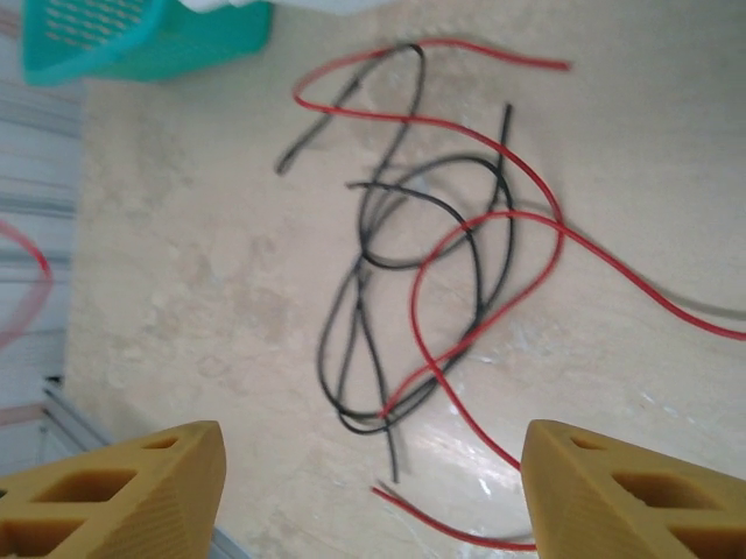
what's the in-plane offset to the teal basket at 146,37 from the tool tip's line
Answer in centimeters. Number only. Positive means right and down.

-14.1, -7.8

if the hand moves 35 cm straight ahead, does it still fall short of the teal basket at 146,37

No.

